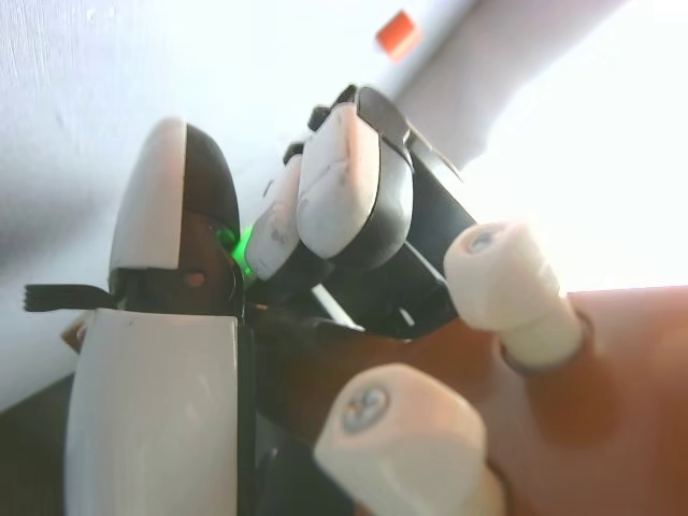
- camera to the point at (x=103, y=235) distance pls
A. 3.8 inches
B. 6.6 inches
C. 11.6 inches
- C
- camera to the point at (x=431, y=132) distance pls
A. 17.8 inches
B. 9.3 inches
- A
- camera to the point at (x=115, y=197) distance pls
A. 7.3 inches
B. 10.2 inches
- B
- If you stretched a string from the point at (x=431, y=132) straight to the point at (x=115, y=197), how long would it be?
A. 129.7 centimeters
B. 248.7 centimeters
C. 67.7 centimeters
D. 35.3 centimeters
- D
